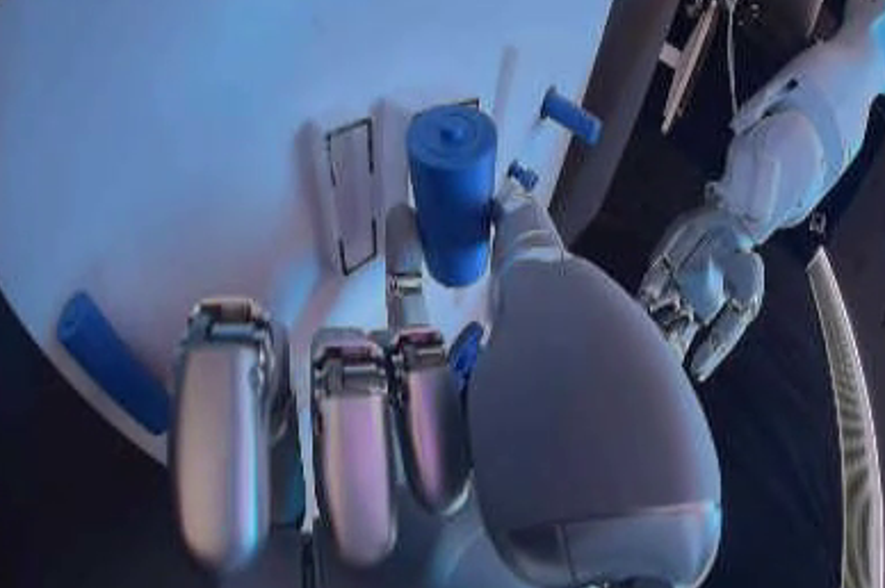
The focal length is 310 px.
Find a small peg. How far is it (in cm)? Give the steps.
Position in the image: (571, 115)
Opposite edges: (543, 101), (599, 136)
Apparent span = √((599 - 543)² + (136 - 101)²) = 66 px
Physical span ≈ 4.5 cm
Depth = focal length · physical span / apparent span = 310 · 4.5 / 66 = 21.1 cm
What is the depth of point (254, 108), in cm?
7.4
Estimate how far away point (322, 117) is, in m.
0.094
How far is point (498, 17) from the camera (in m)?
0.130
